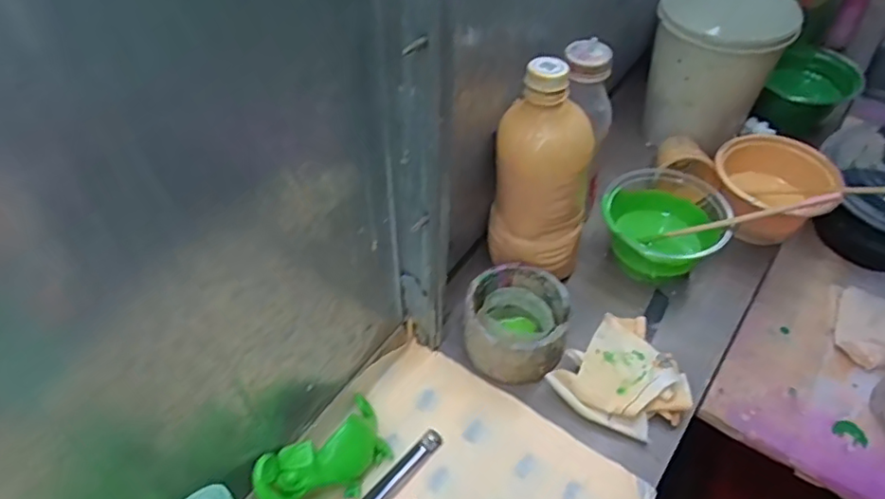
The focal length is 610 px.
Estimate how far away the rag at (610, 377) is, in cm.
51.3
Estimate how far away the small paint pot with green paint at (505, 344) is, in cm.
52.8
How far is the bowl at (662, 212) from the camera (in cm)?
59.7
